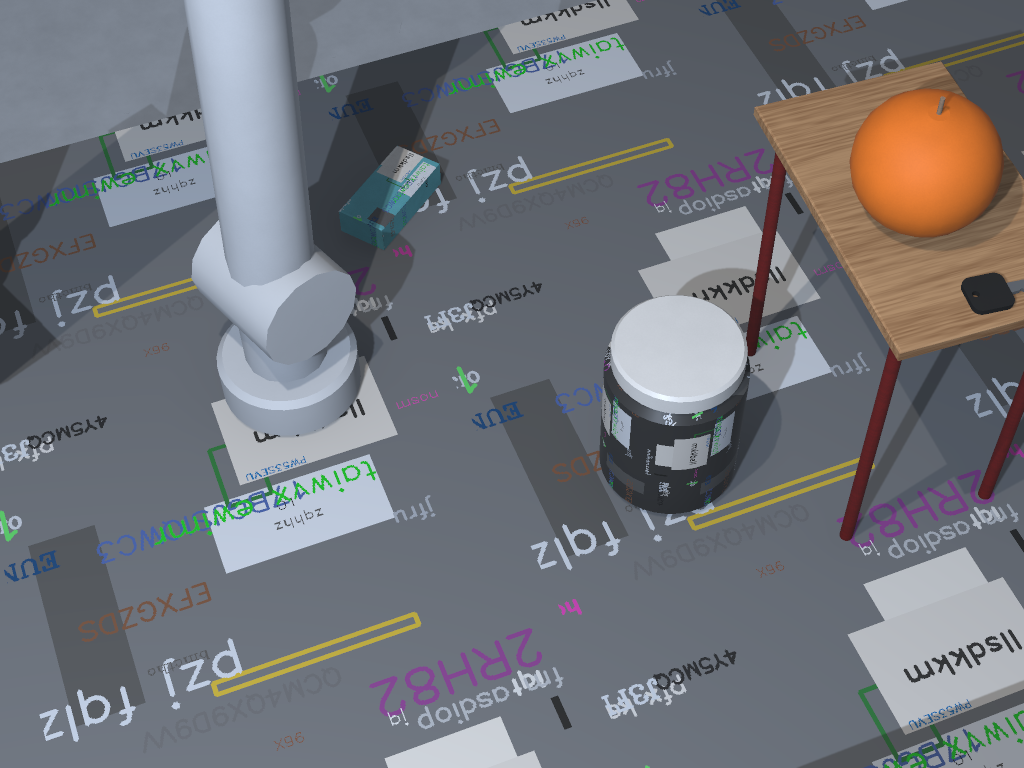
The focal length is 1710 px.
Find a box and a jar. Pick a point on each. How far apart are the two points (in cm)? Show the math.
Box: pixel (390, 197), depth ≈ 116.8 cm
Jar: pixel (673, 403), depth ≈ 94.7 cm
Offset in the image plane ≈ 22.1 cm
Depth offset = 116.8 - 94.7 = 22.1 cm
Straight-line distance = √(offset in the image plane² + depth offset²) = √(22.1² + 22.1²) = 31.3 cm
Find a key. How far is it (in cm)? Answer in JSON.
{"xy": [990, 293], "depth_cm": 86.8}
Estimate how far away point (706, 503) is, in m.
1.033
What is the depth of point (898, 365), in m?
0.887
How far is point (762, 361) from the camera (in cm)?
110.7
